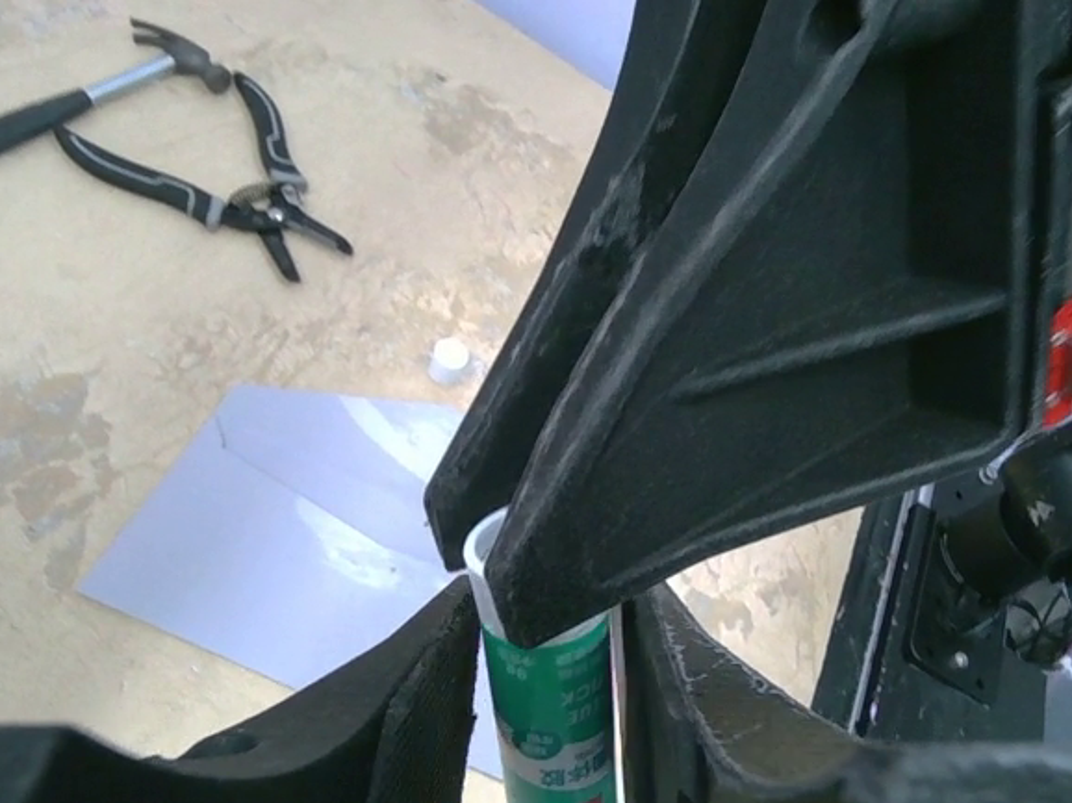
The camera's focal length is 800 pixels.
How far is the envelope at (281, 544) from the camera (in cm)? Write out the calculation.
Physical span ≈ 14.7 cm
Edge pixels: (230, 658), (348, 396)
Apparent span = √((348 - 230)² + (658 - 396)²) = 287 px
Depth = focal length × physical span / apparent span = 800 × 14.7 / 287 = 41.0 cm
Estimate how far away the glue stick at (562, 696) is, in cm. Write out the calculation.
Physical span ≈ 1.8 cm
Edge pixels: (494, 708), (611, 688)
Apparent span = √((611 - 494)² + (708 - 688)²) = 119 px
Depth = focal length × physical span / apparent span = 800 × 1.8 / 119 = 12.1 cm
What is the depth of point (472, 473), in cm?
11.2
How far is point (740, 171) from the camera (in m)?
0.096
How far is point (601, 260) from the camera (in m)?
0.111
